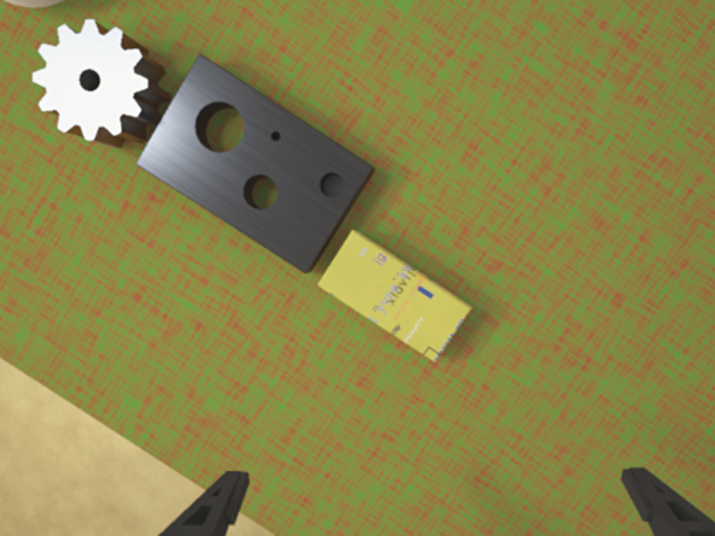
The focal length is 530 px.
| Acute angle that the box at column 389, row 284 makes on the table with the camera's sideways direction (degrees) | 33 |
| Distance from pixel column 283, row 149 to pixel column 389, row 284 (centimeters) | 7.7 |
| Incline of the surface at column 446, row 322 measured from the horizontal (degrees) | 0 |
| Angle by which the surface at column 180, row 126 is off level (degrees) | 0 |
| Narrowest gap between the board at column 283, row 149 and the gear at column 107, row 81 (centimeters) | 0.5 |
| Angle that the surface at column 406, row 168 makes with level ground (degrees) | 0 |
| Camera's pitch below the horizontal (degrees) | 82 |
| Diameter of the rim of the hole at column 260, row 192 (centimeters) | 1.6 |
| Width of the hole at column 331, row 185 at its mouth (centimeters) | 1.1 |
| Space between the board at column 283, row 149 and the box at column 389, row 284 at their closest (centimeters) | 0.7 |
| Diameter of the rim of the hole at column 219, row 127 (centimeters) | 2.3 |
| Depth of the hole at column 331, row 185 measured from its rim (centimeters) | 1.0 |
